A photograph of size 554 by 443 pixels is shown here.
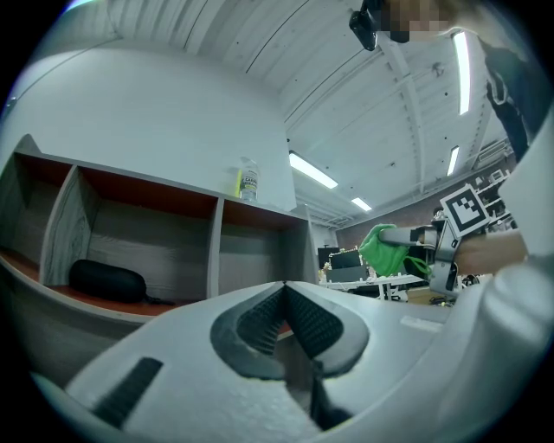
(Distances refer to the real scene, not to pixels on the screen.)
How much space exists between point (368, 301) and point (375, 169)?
3.09 meters

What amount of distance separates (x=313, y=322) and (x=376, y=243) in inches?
8.55

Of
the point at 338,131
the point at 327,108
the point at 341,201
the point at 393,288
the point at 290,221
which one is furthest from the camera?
the point at 341,201

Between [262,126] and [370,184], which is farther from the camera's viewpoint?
[370,184]

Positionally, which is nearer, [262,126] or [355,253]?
[262,126]

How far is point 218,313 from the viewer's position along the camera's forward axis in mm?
61

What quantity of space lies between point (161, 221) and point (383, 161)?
3108mm

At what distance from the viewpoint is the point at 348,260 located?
82.87 inches

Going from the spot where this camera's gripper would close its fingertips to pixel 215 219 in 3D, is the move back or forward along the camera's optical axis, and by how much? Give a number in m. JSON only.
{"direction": "forward", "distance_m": 0.110}

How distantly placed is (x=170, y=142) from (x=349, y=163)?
2.54 meters

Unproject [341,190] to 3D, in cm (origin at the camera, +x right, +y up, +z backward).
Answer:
(150.1, 70.2, -293.7)

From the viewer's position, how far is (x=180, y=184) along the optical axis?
0.639 feet

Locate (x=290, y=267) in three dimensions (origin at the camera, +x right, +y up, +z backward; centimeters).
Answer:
(3.6, -15.4, -40.4)

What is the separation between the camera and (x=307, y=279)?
1.122 feet

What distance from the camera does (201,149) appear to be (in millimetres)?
373

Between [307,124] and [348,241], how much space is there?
453.8cm

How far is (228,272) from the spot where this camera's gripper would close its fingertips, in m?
0.27

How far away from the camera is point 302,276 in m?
0.36

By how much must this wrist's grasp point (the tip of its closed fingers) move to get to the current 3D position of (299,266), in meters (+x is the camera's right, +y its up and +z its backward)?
(0.052, -0.086, -0.267)

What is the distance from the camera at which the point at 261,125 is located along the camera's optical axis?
2.135 feet

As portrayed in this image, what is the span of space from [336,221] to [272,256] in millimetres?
4762

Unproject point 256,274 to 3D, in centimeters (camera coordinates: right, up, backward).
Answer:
(-6.6, -16.2, -36.4)

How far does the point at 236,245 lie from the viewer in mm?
360

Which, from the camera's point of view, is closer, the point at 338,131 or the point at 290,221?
the point at 290,221

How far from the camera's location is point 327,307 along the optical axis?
0.07 meters

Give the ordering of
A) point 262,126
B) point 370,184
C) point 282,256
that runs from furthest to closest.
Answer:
point 370,184 > point 262,126 > point 282,256

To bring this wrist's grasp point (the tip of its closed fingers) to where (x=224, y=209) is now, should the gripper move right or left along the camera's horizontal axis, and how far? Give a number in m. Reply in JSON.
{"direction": "left", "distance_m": 0.132}
